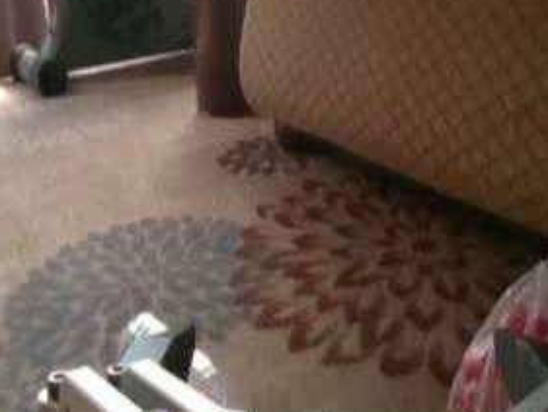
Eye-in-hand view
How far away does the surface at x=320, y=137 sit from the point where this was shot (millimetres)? 1115 millimetres
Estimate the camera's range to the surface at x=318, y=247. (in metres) 0.903 metres
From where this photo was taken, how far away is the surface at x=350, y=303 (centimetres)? 78.0 centimetres
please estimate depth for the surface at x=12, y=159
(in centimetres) 134.5 centimetres
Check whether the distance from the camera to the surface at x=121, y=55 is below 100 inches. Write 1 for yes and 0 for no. 1
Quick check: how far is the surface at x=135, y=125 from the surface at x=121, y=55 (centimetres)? 56.3 centimetres
